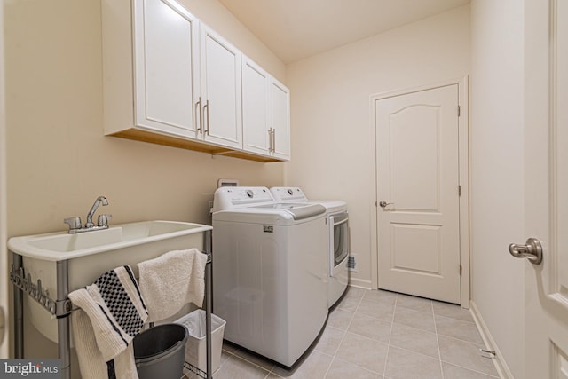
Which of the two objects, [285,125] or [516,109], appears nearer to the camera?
[516,109]

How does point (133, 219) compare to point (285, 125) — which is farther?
point (285, 125)

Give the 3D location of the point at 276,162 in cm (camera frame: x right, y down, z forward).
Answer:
(-10, -34, 298)

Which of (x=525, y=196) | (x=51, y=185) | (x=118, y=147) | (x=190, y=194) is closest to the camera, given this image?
(x=525, y=196)

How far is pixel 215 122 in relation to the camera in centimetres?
159

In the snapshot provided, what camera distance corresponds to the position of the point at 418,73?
2.33m

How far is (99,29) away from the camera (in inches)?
50.8

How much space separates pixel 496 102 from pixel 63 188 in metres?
2.49

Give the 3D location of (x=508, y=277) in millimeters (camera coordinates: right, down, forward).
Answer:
(1237, 485, 1303)

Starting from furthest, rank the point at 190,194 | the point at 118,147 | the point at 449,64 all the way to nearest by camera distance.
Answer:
the point at 449,64
the point at 190,194
the point at 118,147

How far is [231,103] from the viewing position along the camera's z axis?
5.68ft

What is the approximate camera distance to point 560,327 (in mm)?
549

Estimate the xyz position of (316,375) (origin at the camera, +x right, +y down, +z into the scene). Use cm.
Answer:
(19, 107, 137)

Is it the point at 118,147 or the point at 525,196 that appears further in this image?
the point at 118,147

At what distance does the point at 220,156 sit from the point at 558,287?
200 centimetres

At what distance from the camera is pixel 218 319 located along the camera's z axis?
1451mm

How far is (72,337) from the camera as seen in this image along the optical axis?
732 millimetres

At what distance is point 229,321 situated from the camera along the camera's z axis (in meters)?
1.61

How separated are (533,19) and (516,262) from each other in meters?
1.11

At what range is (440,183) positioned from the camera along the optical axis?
7.34 feet

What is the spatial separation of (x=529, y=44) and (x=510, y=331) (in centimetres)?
141

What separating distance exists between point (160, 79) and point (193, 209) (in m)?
0.93

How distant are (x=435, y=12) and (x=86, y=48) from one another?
110 inches
